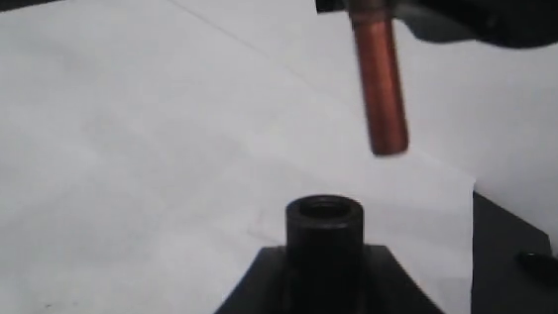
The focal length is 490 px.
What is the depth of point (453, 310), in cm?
45.1
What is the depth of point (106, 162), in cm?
40.9
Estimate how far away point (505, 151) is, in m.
0.619
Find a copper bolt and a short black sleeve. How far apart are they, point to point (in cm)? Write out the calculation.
Copper bolt: pixel (380, 77), depth ~ 13.6 cm
Short black sleeve: pixel (324, 255), depth ~ 10.2 cm
Gap in the image plane ~ 4.5 cm
Depth gap = 13.6 - 10.2 = 3.4 cm
Total distance = sqrt(gap in the image plane**2 + depth gap**2) = sqrt(4.5**2 + 3.4**2) = 5.6 cm
